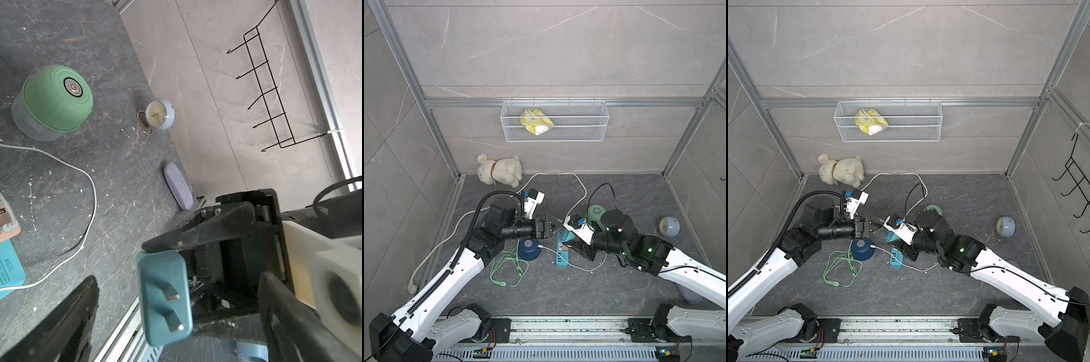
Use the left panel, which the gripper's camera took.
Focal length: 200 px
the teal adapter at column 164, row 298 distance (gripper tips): 3.3 cm
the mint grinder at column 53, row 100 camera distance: 28.0 cm
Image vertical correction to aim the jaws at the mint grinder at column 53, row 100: up
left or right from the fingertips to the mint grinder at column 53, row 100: left
